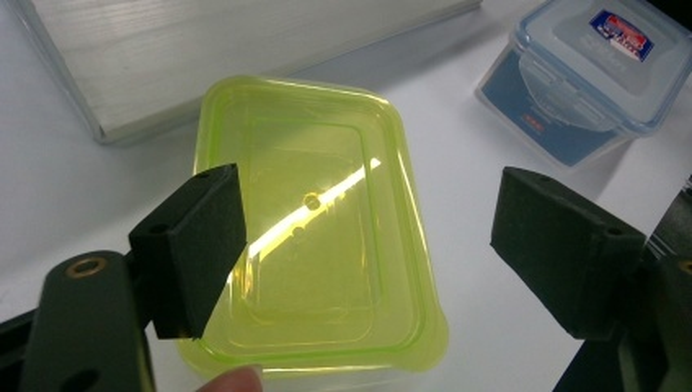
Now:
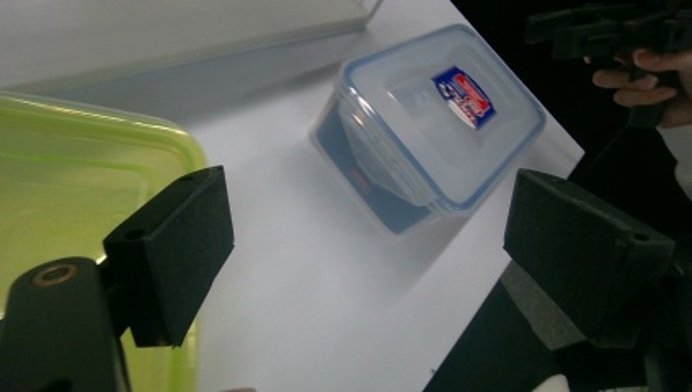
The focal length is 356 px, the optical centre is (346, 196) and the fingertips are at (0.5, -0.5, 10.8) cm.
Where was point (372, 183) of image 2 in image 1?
[547, 123]
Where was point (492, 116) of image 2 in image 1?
[651, 48]
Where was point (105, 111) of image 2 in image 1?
[322, 85]
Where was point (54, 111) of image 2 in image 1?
[290, 87]
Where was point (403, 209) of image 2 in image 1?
[577, 143]
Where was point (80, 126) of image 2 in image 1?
[307, 96]
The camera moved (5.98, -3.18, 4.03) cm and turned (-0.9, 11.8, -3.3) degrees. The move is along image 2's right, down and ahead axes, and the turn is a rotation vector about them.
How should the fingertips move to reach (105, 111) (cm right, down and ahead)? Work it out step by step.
Same point in image 1: (322, 85)
Lens distortion: small
Corrected for the turn = (322, 85) rotated by (0.9, -11.8, 3.3) degrees = (253, 71)
Disparity in x = 253 - 105 = 148 px
Pixels from centre = 253 - 346 = -93 px
Depth = (focal length * move right - pixels from centre * move ahead) / disparity = (356 * 5.98 - (-93) * 4.03) / 148 = (2128.88 - (-374.79)) / 148 = 2503.67 / 148 = 16.9 cm
Right of the camera ≈ -11.6 cm
Down from the camera ≈ -4.1 cm
Offset = (right, down, depth) - fingertips = (-11.6, -4.1, 16.9) - (0.5, -0.5, 10.8) = (-12.1, -3.6, 6.1) cm
Between the fingers? no
